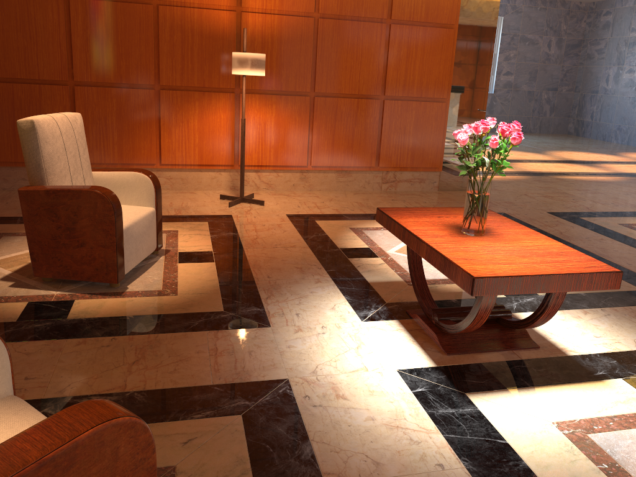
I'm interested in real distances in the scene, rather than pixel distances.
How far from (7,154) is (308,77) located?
309 centimetres

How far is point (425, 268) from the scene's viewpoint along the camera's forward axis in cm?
389

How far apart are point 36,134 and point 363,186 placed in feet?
12.7

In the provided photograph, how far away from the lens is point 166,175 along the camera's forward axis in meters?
5.81

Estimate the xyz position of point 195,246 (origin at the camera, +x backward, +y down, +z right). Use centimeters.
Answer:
(-408, 23, -91)

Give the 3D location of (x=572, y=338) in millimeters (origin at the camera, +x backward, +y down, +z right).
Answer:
(-2934, 652, 1356)

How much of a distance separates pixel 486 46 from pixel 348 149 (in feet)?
6.47

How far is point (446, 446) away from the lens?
2.02 meters

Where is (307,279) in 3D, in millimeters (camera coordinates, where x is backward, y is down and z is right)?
(-3570, 407, -71)

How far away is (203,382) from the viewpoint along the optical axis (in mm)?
2336

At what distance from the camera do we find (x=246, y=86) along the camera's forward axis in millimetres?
5726

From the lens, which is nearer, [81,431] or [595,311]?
[81,431]

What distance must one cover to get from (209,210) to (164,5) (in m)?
2.07

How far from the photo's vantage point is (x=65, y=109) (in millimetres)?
5373

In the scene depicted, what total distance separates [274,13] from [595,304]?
4.05 m

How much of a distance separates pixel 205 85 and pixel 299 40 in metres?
1.09

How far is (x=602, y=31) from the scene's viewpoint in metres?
14.1

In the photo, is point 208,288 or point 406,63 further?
point 406,63

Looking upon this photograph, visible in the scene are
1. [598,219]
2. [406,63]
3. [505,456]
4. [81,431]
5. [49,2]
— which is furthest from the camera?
[406,63]

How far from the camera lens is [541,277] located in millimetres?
2295

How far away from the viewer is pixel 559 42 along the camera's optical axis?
48.0 feet

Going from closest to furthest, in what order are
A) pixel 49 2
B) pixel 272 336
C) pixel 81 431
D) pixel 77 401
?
pixel 81 431 < pixel 77 401 < pixel 272 336 < pixel 49 2

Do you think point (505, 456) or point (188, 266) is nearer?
point (505, 456)
